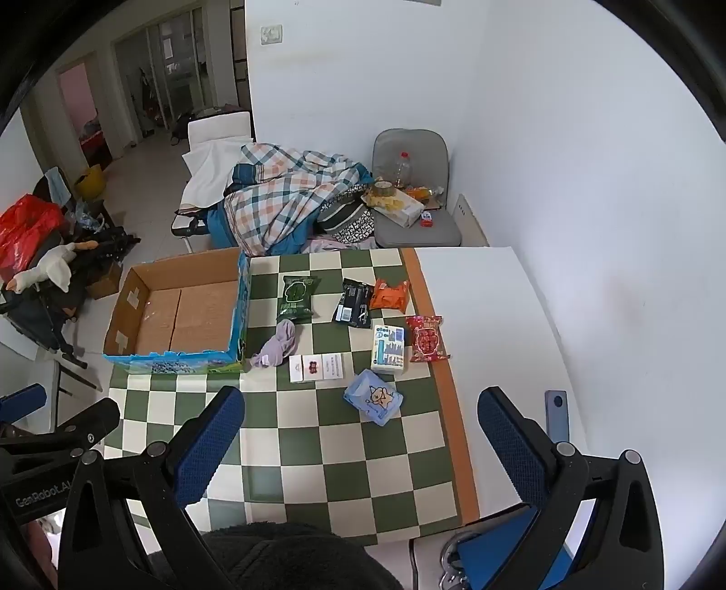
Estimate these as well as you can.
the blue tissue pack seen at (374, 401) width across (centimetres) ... 11.2
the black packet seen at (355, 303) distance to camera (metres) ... 0.638
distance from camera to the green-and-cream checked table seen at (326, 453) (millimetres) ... 478
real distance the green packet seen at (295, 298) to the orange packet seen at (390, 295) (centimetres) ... 21.4
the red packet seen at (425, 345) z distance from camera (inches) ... 23.3
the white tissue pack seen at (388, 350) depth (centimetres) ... 55.8
